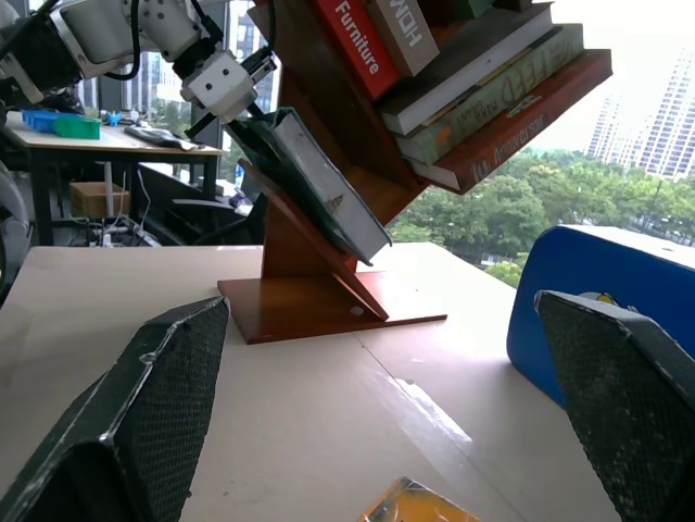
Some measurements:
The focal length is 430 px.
Where in the image do you see a book, and how far from the camera (in inches)? -> (317, 181), 15.2 inches
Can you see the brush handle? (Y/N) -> N
